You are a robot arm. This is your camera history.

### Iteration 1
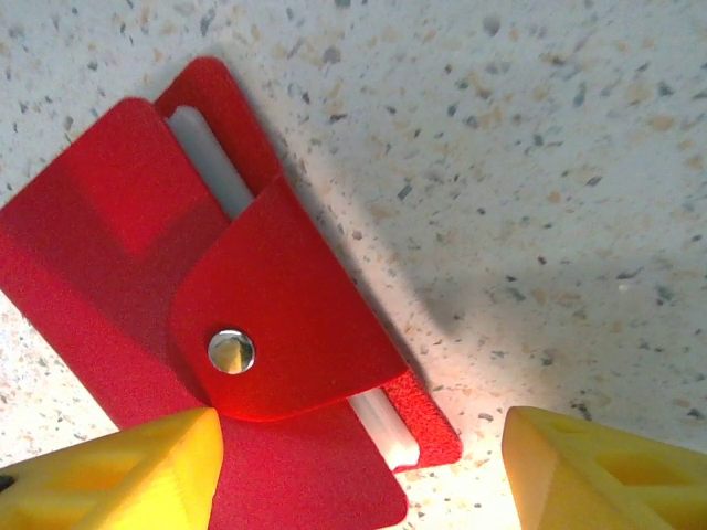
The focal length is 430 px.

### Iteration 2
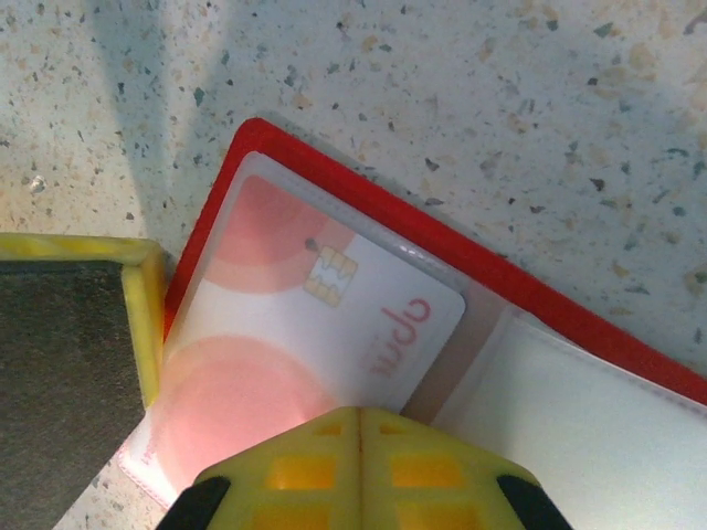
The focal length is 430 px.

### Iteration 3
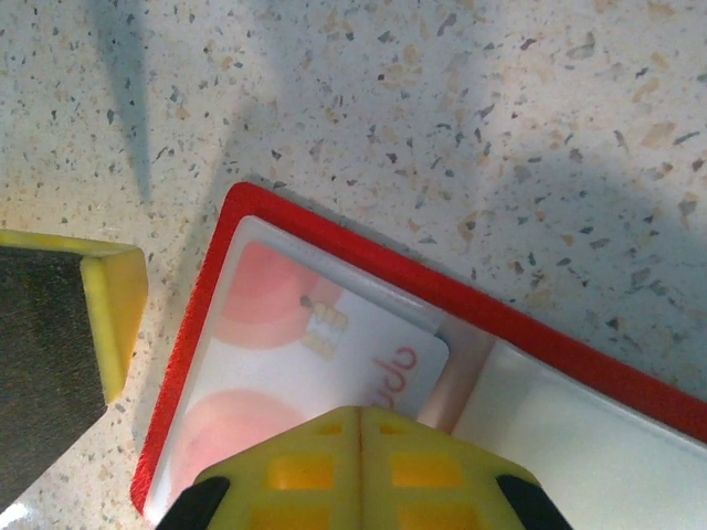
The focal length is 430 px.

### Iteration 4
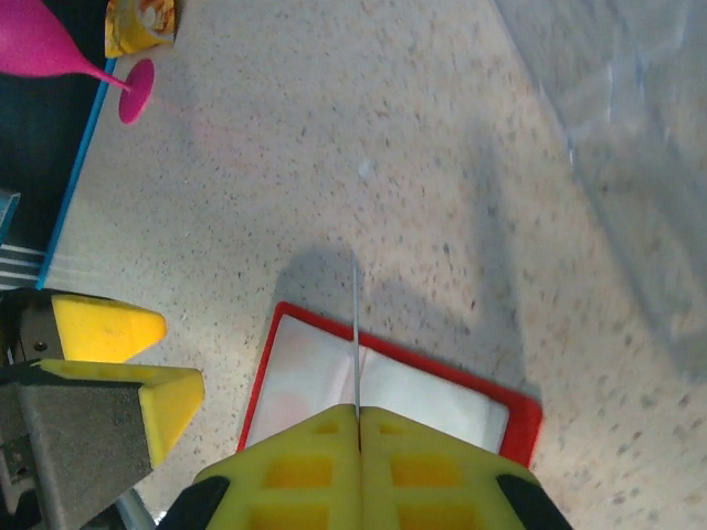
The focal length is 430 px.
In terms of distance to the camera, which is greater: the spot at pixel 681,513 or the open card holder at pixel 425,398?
open card holder at pixel 425,398

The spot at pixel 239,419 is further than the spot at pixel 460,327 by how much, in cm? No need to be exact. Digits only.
8

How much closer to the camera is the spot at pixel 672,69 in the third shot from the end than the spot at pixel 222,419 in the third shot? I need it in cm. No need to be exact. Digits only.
4

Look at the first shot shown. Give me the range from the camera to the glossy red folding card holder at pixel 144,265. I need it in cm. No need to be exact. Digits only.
10

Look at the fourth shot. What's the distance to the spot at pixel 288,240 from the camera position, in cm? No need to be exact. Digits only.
27

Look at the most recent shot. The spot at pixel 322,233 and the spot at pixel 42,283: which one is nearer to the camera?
spot at pixel 322,233

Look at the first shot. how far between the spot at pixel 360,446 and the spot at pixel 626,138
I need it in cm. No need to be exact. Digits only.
8

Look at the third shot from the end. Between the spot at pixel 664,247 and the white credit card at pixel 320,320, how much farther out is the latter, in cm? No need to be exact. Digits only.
2

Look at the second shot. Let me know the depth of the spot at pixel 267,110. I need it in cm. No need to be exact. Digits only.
10

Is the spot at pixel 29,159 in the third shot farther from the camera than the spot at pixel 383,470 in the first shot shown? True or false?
True.

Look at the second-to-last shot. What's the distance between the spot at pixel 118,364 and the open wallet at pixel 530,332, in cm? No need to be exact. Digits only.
9

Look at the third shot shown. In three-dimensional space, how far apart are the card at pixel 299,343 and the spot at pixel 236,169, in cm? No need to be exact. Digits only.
5

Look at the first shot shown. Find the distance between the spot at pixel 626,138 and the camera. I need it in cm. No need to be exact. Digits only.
8

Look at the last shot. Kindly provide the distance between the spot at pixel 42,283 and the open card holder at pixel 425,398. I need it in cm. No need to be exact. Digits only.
60

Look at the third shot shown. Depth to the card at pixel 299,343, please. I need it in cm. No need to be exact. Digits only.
10

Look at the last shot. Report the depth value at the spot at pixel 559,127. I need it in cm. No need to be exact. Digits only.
18

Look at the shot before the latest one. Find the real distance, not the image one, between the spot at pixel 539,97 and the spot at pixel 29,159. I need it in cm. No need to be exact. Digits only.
17

